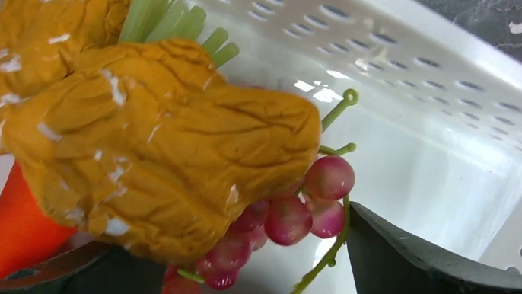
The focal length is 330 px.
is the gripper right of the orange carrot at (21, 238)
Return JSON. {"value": true}
